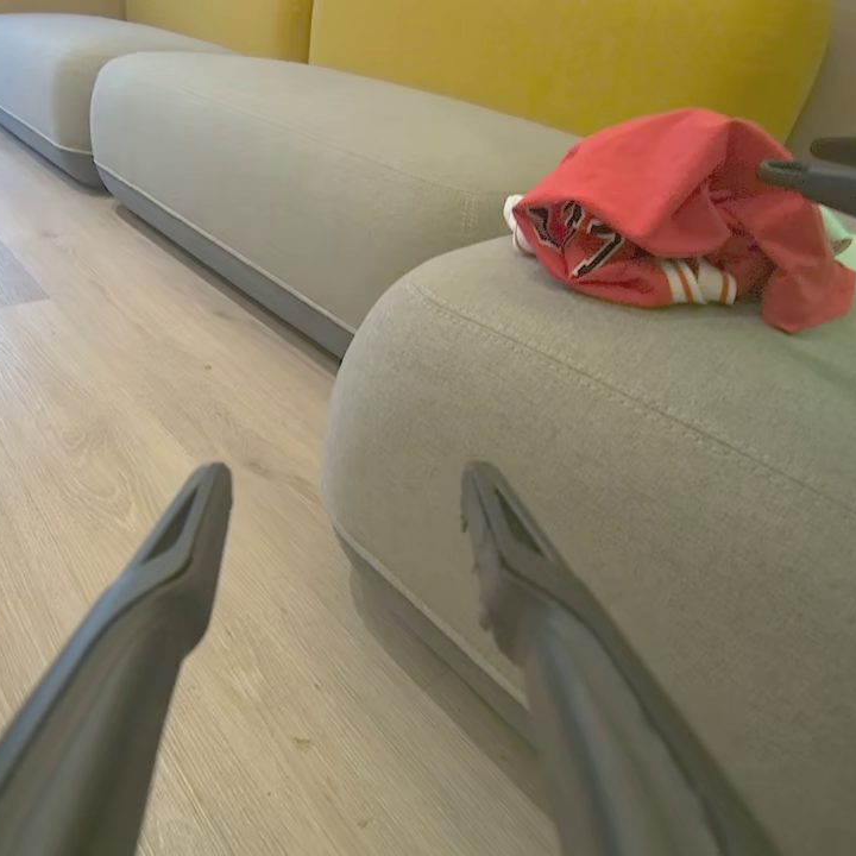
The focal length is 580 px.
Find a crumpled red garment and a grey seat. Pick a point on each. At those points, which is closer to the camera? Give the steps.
Crumpled red garment: pixel (674, 202), depth ~ 31.2 cm
Grey seat: pixel (732, 477), depth ~ 27.4 cm
Comparison: 27.4 < 31.2
Closer to the camera: grey seat
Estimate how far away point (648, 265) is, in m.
0.337
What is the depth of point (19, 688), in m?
0.473
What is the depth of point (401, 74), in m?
1.364
